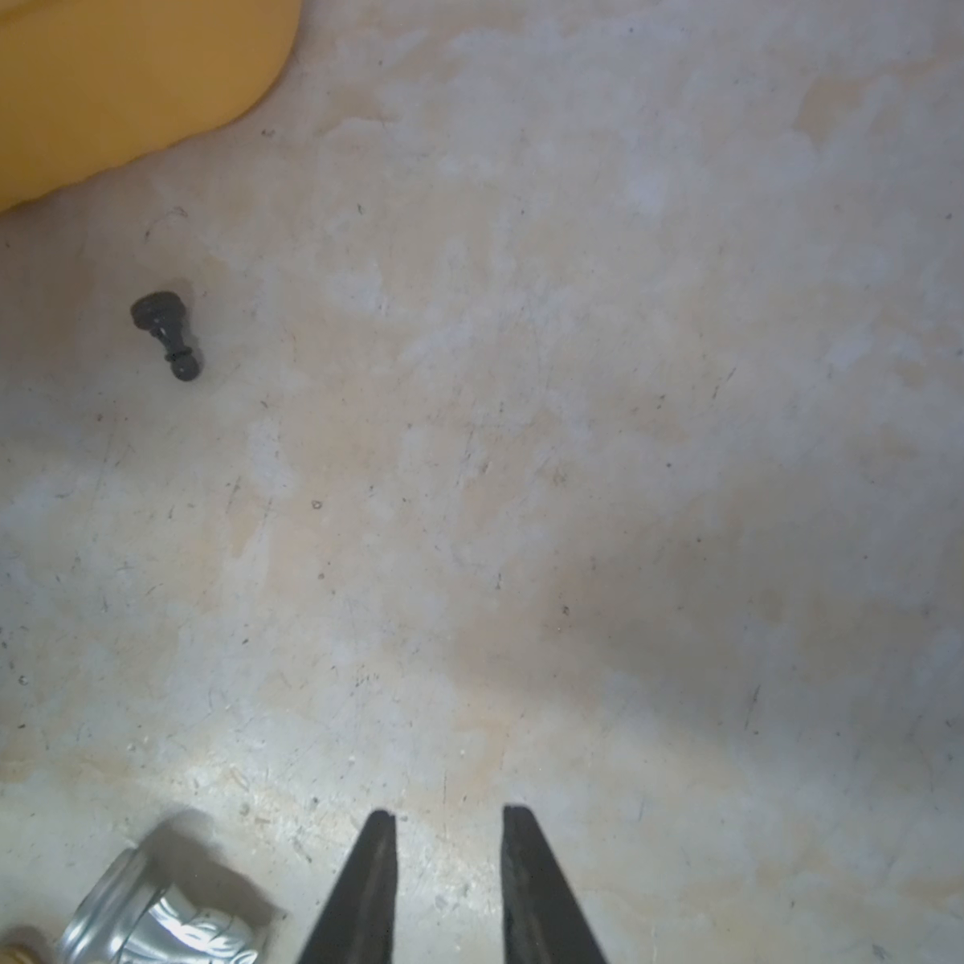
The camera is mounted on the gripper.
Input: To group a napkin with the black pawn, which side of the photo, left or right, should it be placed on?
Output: left
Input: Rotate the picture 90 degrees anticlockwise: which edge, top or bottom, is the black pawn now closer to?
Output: bottom
